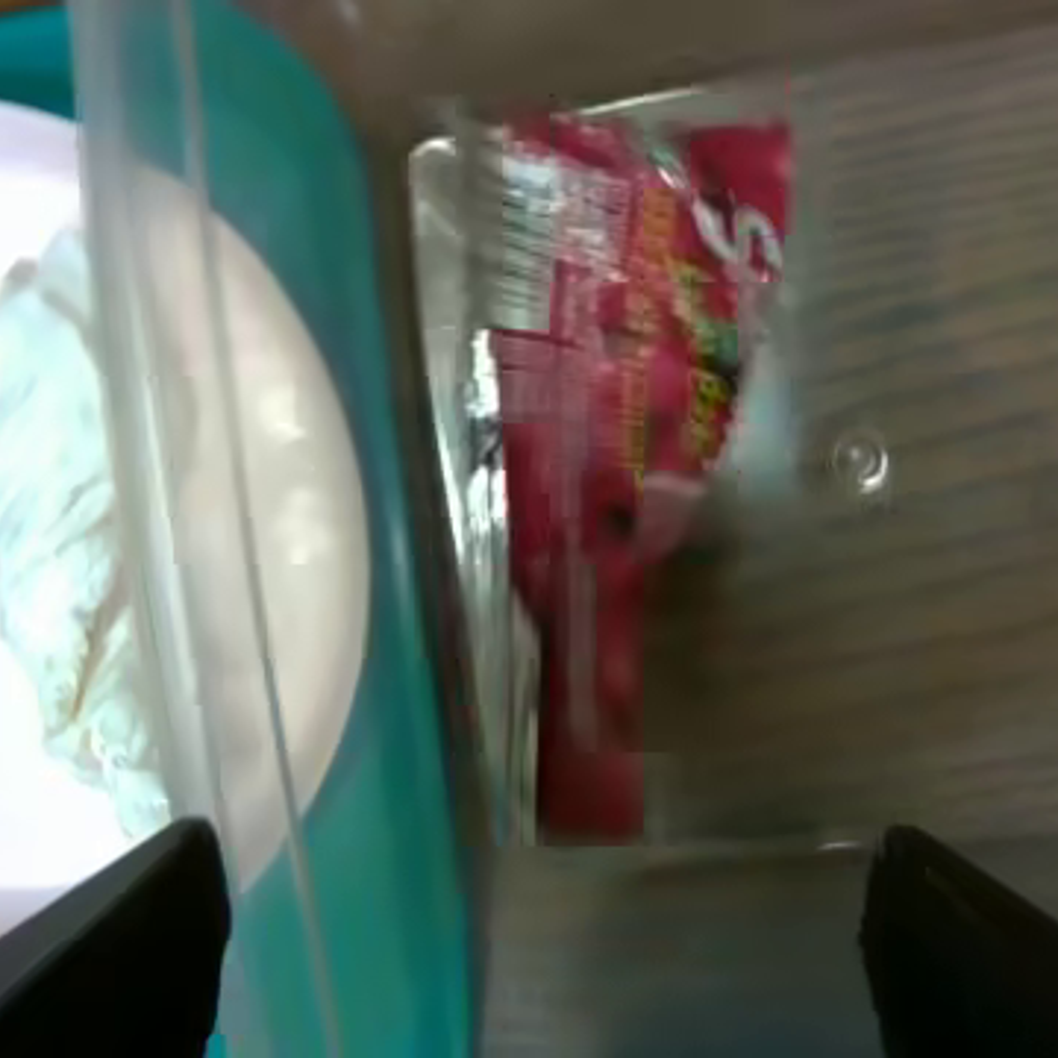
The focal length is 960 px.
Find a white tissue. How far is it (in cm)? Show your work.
Position in the image: (83, 574)
Endpoints: (17, 266), (94, 789)
Size in pixels = √((94 - 17)² + (789 - 266)²) = 529 px
Real size ≈ 11.3 cm
Distance = focal length · real size / size in pixels = 960 · 11.3 / 529 = 20.5 cm
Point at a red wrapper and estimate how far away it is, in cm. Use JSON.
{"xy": [624, 442], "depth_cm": 16.6}
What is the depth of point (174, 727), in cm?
19.2
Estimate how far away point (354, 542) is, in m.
0.187
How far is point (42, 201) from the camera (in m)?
0.191
